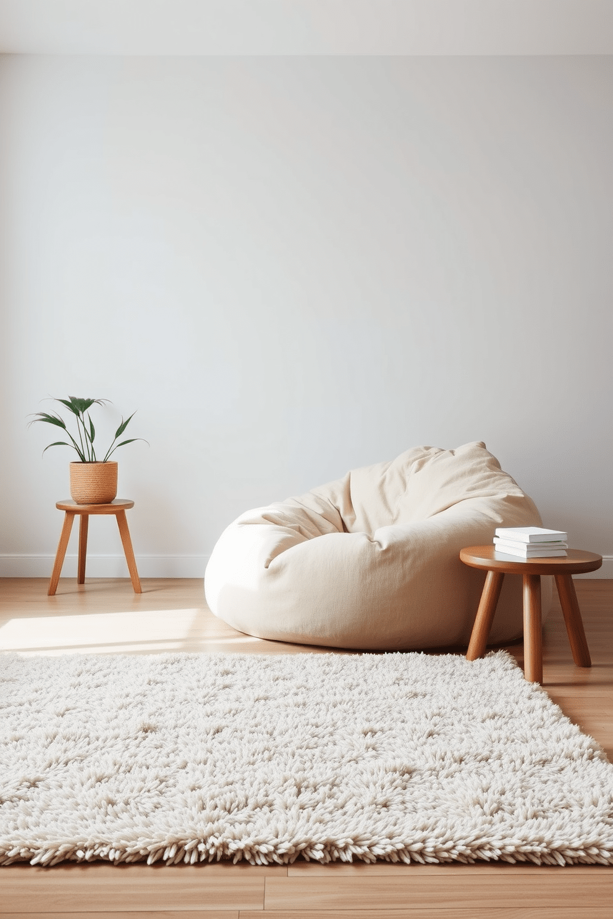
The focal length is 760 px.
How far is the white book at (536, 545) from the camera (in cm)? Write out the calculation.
Endpoints: (493, 542), (567, 547)
Actual span ≈ 21.9 cm
Span in the image = √((567 - 493)² + (547 - 542)²) = 74 px
Distance from the camera = focal length · actual span / span in the image = 760 · 21.9 / 74 = 224.9 cm
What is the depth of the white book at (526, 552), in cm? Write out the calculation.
Endpoints: (495, 547), (567, 554)
Actual span ≈ 21.3 cm
Span in the image = √((567 - 495)² + (554 - 547)²) = 72 px
Distance from the camera = focal length · actual span / span in the image = 760 · 21.3 / 72 = 224.8 cm
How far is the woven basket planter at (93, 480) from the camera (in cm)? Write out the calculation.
Endpoints: (70, 482), (117, 482)
Actual span ≈ 21.2 cm
Span in the image = 117 - 70 = 47 px
Distance from the camera = focal length · actual span / span in the image = 760 · 21.2 / 47 = 342.8 cm
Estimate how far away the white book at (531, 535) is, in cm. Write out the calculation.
Endpoints: (495, 535), (567, 535)
Actual span ≈ 21.2 cm
Span in the image = 567 - 495 = 72 px
Distance from the camera = focal length · actual span / span in the image = 760 · 21.2 / 72 = 223.8 cm
